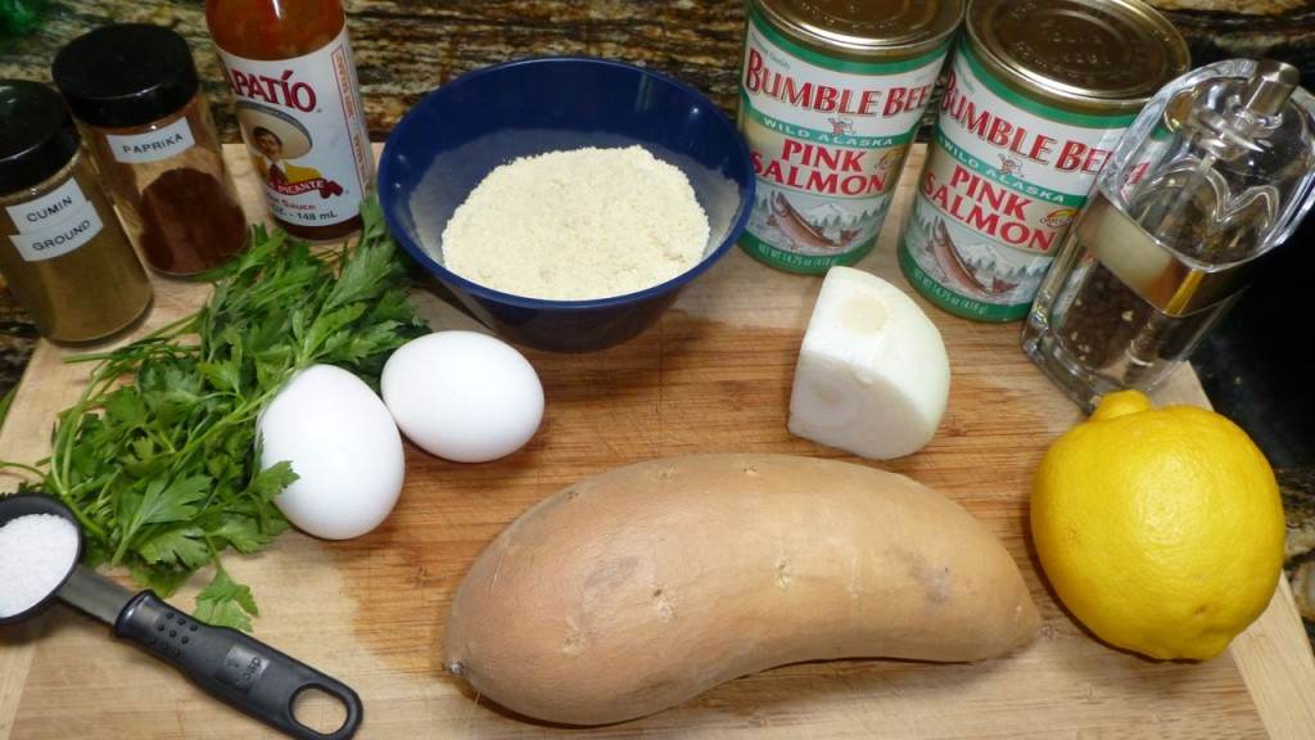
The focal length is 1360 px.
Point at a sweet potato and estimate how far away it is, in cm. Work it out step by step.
Position in the image: (726, 586)
Edge pixels: (447, 618), (1004, 555)
Size in pixels = sqrt((1004 - 447)^2 + (618 - 555)^2) = 561 px
True size ≈ 16.7 cm
Distance = focal length * true size / size in pixels = 1360 * 16.7 / 561 = 40.5 cm
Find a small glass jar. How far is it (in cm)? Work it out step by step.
Position in the image: (154, 145)
Edge pixels: (102, 27), (209, 266)
Size in pixels = sqrt((209 - 102)^2 + (266 - 27)^2) = 262 px
True size ≈ 9.0 cm
Distance = focal length * true size / size in pixels = 1360 * 9.0 / 262 = 46.7 cm
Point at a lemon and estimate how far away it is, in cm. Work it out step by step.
Position in the image: (1157, 526)
Edge pixels: (1087, 420), (1234, 636)
Size in pixels = sqrt((1234 - 1087)^2 + (636 - 420)^2) = 261 px
True size ≈ 8.0 cm
Distance = focal length * true size / size in pixels = 1360 * 8.0 / 261 = 41.7 cm
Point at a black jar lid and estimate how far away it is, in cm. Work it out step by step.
Position in the image: (125, 73)
Edge pixels: (54, 77), (195, 71)
Size in pixels = sqrt((195 - 54)^2 + (77 - 71)^2) = 141 px
True size ≈ 4.7 cm
Distance = focal length * true size / size in pixels = 1360 * 4.7 / 141 = 45.3 cm
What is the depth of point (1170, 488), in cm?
41.2
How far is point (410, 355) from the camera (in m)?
0.457
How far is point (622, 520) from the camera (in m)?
0.405
